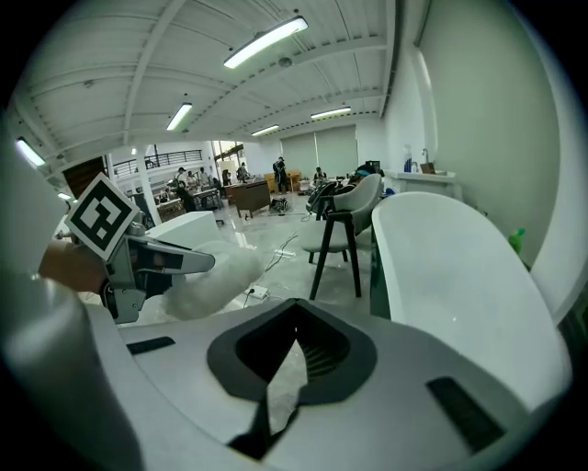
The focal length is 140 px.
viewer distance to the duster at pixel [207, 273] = 16.9 cm
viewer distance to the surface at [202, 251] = 18.5 cm
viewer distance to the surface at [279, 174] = 494.4 cm
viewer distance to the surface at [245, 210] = 290.5 cm
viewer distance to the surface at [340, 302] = 85.0 cm
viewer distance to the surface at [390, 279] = 31.3 cm
